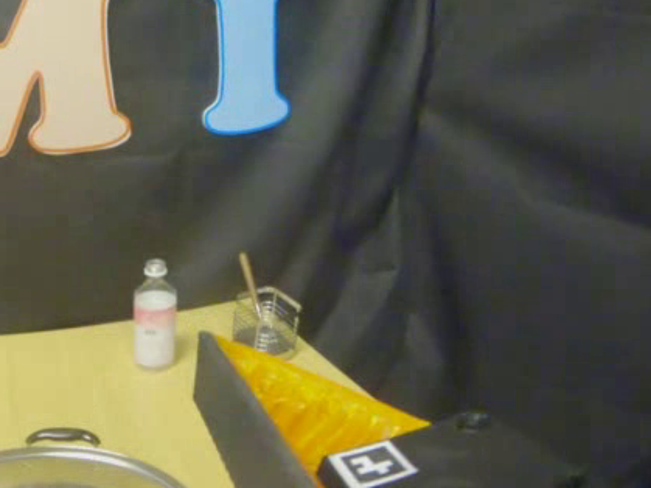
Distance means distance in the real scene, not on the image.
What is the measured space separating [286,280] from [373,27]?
0.56m

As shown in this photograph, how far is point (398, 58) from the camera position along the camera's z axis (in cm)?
94.0

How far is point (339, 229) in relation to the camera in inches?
40.07

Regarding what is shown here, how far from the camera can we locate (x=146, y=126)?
2.320ft

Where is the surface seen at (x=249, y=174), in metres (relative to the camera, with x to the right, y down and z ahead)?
(-0.133, -0.136, 0.860)

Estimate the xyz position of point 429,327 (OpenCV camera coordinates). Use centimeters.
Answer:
(23.9, 20.2, 106.4)

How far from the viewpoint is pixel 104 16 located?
23.56 inches

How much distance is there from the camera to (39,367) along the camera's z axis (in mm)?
643

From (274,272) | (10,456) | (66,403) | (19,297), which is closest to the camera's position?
(10,456)

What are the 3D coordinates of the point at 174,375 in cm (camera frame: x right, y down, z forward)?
(-20.0, 22.2, 69.7)

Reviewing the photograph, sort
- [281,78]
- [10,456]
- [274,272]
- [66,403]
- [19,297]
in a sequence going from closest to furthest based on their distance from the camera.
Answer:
[10,456] → [66,403] → [19,297] → [281,78] → [274,272]

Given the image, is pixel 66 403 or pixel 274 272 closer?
pixel 66 403

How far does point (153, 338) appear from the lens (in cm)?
68.2

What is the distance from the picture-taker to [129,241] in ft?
2.52

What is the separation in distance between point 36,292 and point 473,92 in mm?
870

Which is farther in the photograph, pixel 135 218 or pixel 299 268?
pixel 299 268

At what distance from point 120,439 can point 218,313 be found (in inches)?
14.67

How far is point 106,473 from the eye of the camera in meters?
0.43

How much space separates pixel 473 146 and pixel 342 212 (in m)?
0.30

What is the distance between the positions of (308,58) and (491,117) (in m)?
0.37

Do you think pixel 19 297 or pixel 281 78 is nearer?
pixel 19 297

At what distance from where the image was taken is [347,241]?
104.8 centimetres

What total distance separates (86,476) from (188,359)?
0.32 metres
